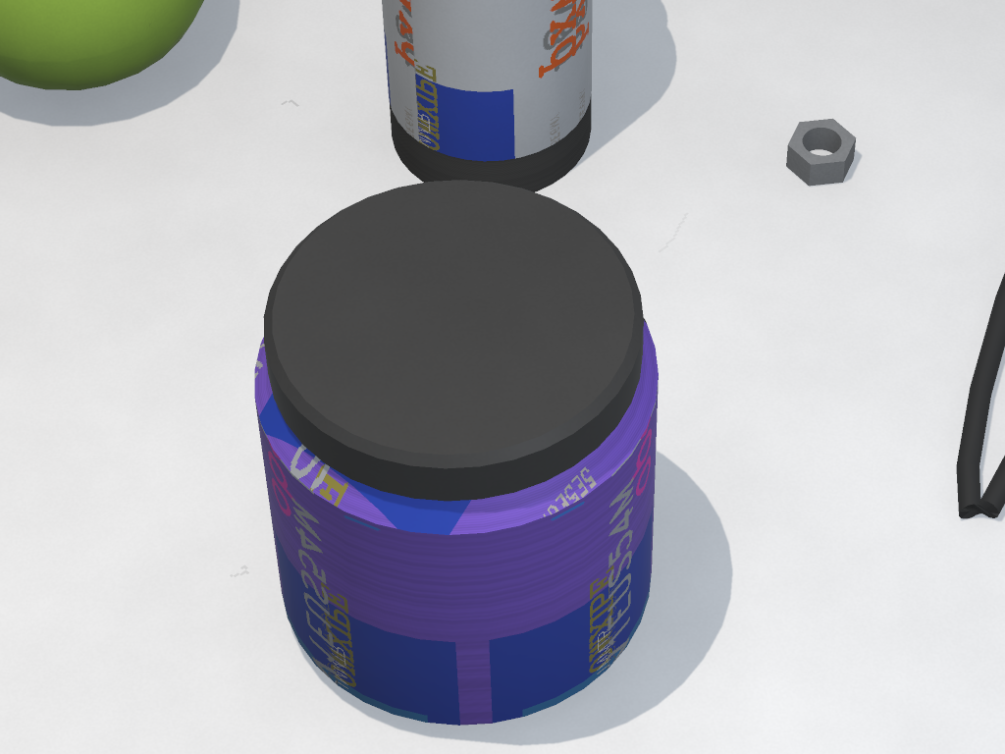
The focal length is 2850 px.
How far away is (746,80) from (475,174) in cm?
8.7

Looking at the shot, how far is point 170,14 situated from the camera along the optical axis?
76.0 cm

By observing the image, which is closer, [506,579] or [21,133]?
[506,579]

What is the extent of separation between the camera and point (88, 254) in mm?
753

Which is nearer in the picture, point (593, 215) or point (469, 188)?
point (469, 188)

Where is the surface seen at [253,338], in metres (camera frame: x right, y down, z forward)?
(-0.064, -0.010, 0.733)

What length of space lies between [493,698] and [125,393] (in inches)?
5.54

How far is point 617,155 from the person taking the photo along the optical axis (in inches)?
30.38

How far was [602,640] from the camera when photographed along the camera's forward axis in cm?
64.7

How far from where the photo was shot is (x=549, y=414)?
0.588 metres

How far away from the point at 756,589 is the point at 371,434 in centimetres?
13.4

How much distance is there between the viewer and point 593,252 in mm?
616

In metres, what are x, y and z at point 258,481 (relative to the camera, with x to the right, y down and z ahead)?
(-0.060, 0.026, 0.703)

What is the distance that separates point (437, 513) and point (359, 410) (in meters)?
0.027

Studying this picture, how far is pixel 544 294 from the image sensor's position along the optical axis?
609 millimetres

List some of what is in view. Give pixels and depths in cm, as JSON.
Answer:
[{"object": "jar", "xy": [459, 450], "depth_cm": 58.2}]

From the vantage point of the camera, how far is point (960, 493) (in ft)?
2.268

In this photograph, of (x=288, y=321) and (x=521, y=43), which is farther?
(x=521, y=43)
